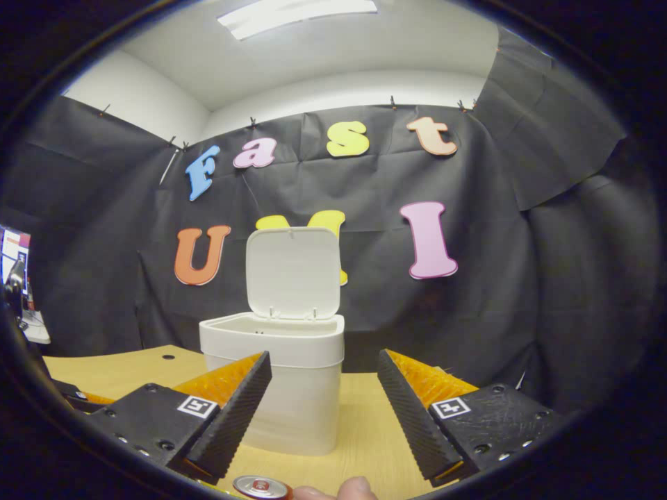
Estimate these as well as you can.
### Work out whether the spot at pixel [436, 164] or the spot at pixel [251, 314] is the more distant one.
the spot at pixel [436, 164]

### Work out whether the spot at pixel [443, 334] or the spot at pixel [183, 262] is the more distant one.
the spot at pixel [183, 262]

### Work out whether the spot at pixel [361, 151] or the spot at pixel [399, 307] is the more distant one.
the spot at pixel [361, 151]

